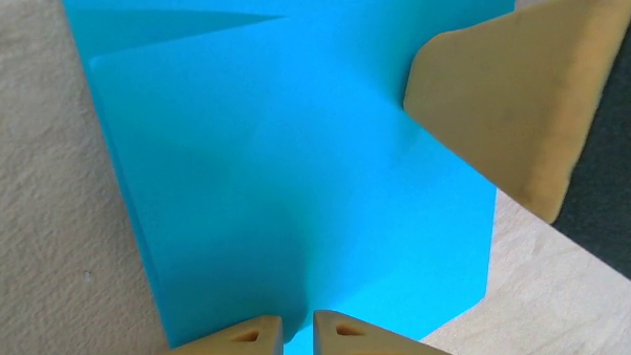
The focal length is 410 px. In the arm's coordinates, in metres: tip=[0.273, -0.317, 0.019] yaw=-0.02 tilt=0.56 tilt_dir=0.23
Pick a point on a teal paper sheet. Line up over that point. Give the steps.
Teal paper sheet: pixel (247, 56)
Where the gripper would land: (292, 327)
Gap right in the picture ≈ -0.010 m
Gap up in the picture ≈ 0.060 m
Picture right, in the arm's axes = (cos(yaw), sin(yaw)) = (cos(-0.02), sin(-0.02)) = (1.000, -0.020)
Picture up, in the arm's axes = (-sin(yaw), cos(yaw)) = (0.020, 1.000)
Move = gap right × picture right + gap up × picture up = -0.010 × (1.000, -0.020) + 0.060 × (0.020, 1.000) = (-0.009, 0.060) m
Target = tip + move = (0.273, -0.317) + (-0.009, 0.060) = (0.264, -0.257) m
Length of the move = √((-0.009)² + 0.060²) = 0.061 m
Lined up to begin with (within 0.02 m)? 0.061 ≥ 0.02, so no
